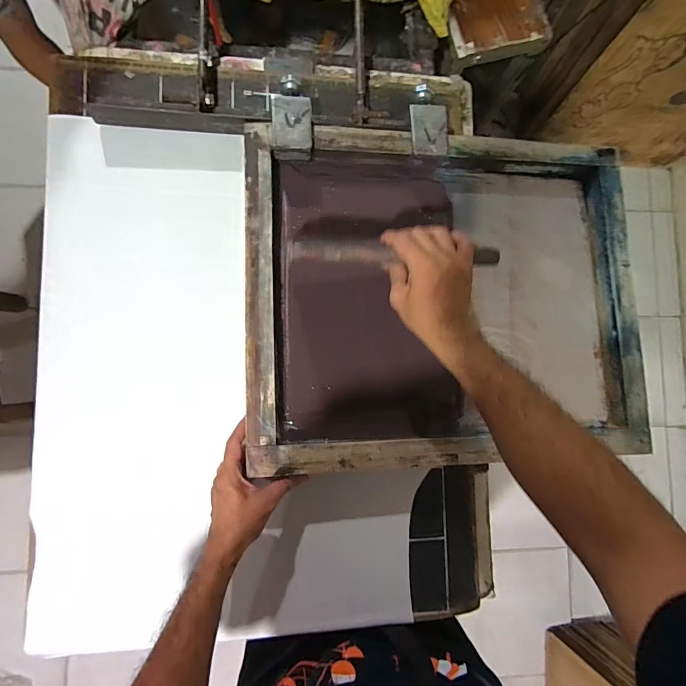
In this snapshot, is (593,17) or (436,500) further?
(593,17)

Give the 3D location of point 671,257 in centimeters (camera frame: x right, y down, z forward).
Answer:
(125.2, -32.4, 148.7)

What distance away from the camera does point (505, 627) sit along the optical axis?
1260 millimetres

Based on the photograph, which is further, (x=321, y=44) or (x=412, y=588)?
(x=321, y=44)

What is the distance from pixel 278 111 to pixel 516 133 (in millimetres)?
1291

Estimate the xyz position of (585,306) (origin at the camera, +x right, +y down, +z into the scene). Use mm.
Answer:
(384, -58, 616)

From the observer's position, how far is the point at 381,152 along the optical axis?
557 mm

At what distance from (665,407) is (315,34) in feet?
6.18

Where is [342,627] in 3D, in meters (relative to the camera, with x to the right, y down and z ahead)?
(0.000, 0.390, 0.535)

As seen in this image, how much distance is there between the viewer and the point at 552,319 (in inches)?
23.60

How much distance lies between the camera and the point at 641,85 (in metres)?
1.13

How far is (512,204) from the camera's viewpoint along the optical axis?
23.84 inches

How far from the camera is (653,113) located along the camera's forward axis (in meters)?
1.24

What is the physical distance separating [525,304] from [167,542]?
0.67 metres

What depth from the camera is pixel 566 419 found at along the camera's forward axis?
35.5 centimetres

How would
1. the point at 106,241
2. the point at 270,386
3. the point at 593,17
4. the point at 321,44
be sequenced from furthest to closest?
the point at 321,44 > the point at 593,17 > the point at 106,241 > the point at 270,386

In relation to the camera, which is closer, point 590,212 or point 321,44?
point 590,212

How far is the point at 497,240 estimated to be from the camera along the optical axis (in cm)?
59.2

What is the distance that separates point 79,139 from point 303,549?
64.1cm

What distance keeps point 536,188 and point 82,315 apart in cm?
70.3

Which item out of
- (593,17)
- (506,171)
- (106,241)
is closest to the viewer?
(106,241)

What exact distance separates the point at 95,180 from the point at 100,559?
20.87 inches

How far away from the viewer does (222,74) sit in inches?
22.66
